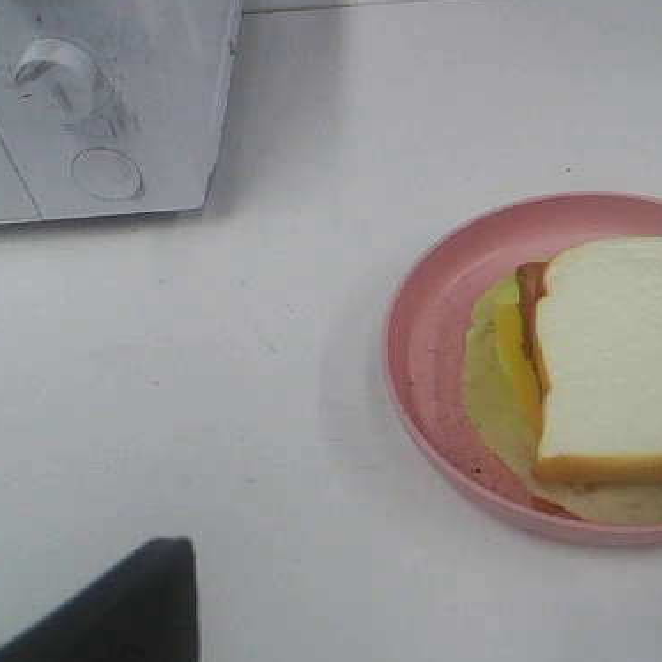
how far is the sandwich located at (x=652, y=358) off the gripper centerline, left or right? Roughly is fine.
right 9 centimeters

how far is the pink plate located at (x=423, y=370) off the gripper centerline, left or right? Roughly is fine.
left 1 centimeter

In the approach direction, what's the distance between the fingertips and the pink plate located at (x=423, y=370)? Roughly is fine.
31 centimeters

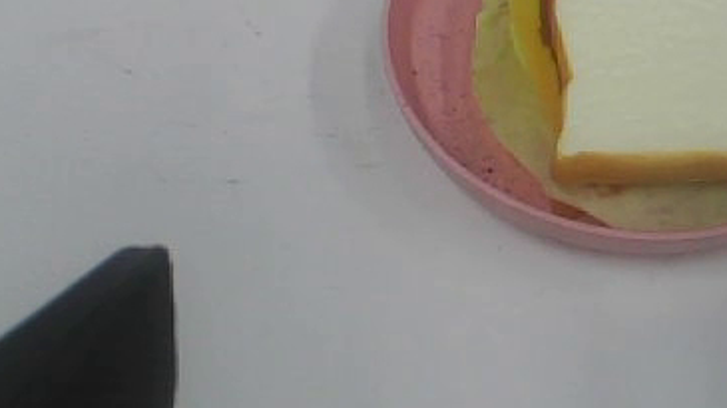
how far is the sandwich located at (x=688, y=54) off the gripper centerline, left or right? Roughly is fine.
right 9 centimeters

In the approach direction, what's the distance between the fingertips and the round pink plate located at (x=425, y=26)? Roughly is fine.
33 centimeters

